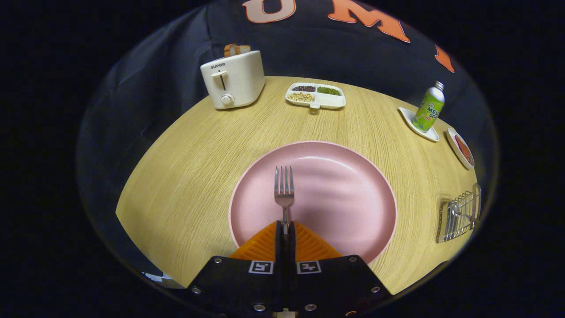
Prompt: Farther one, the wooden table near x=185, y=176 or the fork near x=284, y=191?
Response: The wooden table.

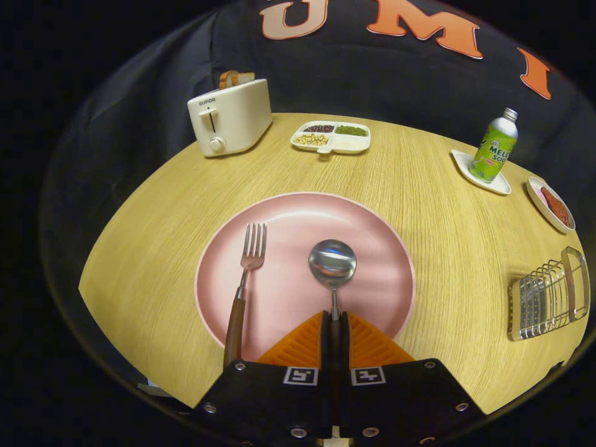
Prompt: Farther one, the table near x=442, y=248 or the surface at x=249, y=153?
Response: The surface at x=249, y=153.

